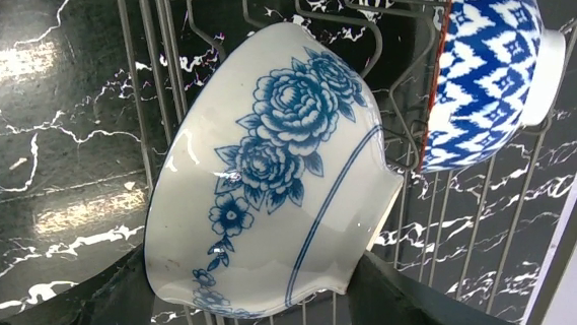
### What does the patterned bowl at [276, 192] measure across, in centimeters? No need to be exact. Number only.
7

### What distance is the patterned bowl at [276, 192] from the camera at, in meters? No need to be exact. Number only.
0.11

